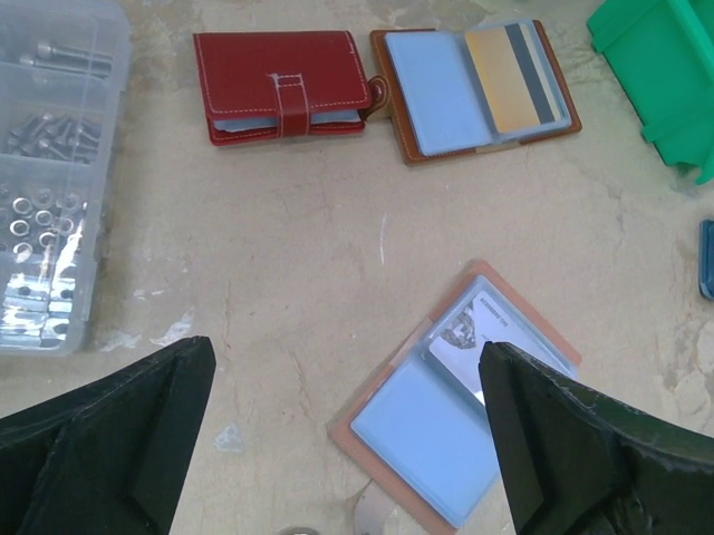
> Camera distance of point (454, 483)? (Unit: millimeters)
around 297 mm
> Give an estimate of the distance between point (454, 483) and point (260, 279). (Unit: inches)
around 7.0 in
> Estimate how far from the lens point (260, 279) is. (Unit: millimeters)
around 308 mm
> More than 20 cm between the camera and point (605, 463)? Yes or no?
no
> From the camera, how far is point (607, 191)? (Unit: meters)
around 0.385 m
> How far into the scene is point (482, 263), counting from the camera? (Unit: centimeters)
around 33.9 cm
